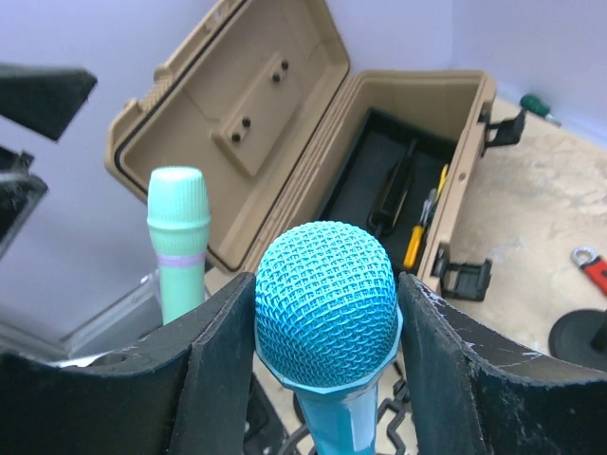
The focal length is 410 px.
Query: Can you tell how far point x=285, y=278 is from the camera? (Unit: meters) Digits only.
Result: 0.117
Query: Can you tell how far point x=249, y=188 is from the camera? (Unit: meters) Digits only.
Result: 0.603
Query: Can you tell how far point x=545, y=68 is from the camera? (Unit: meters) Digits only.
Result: 0.725
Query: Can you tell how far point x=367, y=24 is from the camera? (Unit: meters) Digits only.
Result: 0.763
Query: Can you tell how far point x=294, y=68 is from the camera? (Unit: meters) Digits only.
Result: 0.638
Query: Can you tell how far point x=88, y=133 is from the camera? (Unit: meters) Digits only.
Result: 0.635
